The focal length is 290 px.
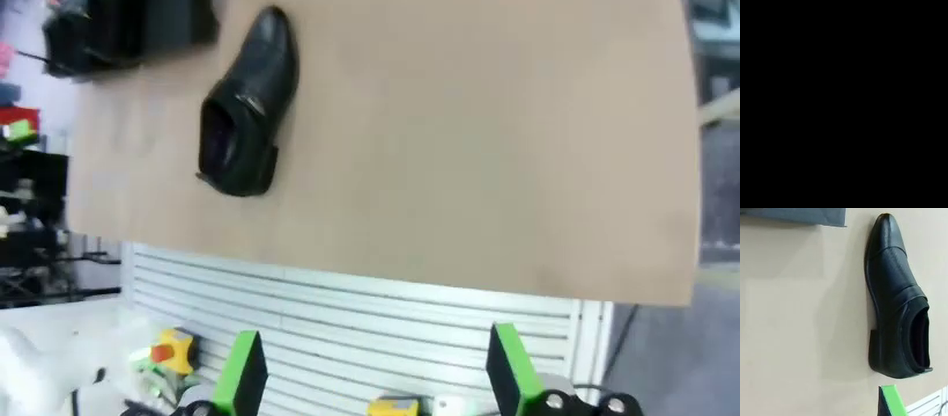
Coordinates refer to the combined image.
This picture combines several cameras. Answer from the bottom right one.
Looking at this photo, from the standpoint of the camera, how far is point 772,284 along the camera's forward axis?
376mm

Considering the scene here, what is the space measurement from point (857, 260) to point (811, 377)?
20.0 cm

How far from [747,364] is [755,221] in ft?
0.62

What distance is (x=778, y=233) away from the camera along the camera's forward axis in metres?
0.38

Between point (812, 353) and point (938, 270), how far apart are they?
375mm

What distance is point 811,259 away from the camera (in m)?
0.42

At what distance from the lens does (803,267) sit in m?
0.41

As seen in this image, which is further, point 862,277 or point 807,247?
point 862,277

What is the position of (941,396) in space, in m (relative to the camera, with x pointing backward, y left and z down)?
(-0.913, -0.333, 0.273)

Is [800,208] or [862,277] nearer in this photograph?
[800,208]

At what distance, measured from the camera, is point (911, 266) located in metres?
0.57

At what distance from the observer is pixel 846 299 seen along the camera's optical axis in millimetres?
459

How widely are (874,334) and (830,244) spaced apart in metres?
0.16

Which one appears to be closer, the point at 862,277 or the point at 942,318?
the point at 862,277

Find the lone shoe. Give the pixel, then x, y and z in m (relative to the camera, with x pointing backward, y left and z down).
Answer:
[898,309], at (-0.434, -0.082, -0.003)

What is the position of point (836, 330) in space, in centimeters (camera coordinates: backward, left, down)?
(-44.7, 1.1, 2.9)

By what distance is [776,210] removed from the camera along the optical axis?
308mm

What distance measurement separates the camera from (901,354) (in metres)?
0.43
